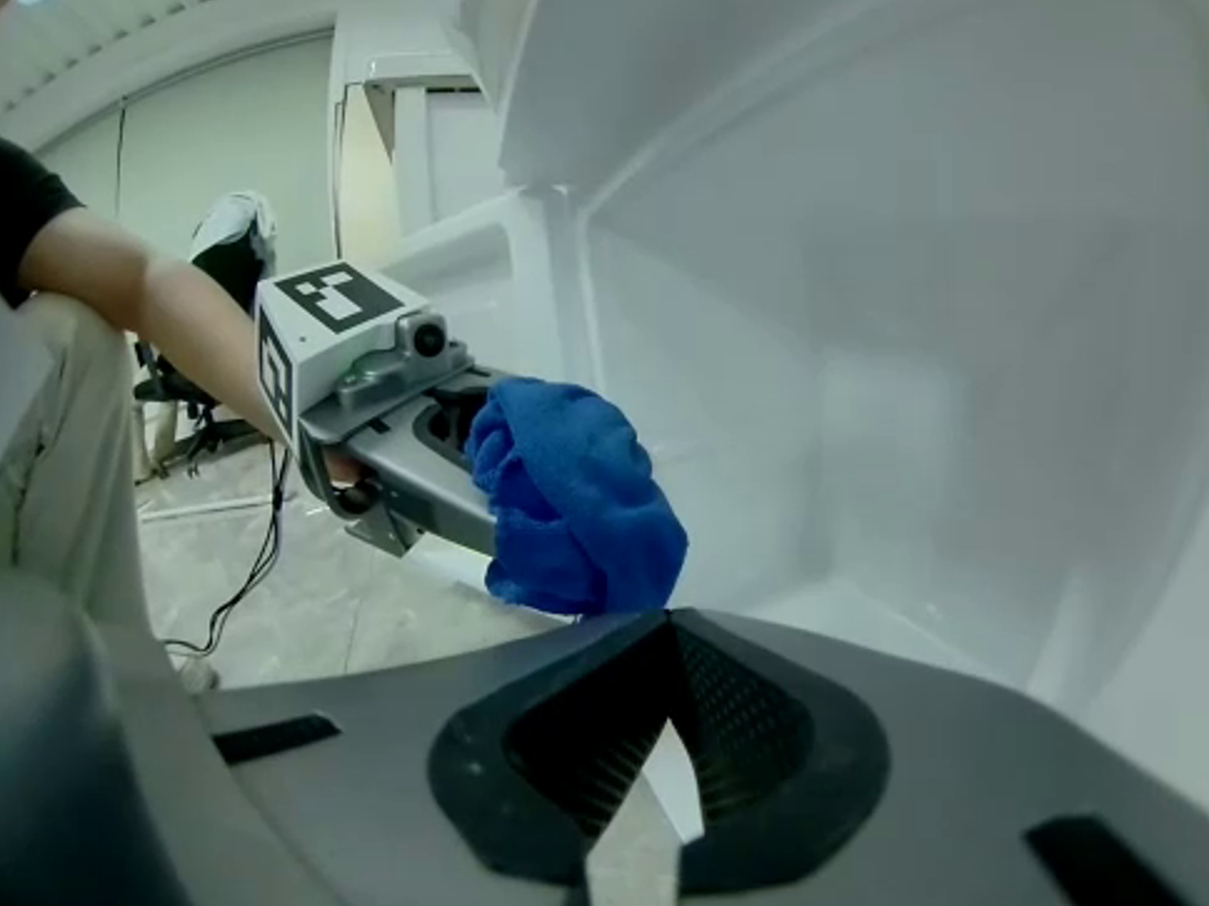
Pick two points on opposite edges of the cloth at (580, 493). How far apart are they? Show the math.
Real size: about 6.3 cm
Edge pixels: (489, 507), (654, 483)
Size in pixels = sqrt((654 - 489)^2 + (507 - 483)^2) = 167 px
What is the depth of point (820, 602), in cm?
28.3
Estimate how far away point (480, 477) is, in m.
0.14
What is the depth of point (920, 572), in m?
0.23
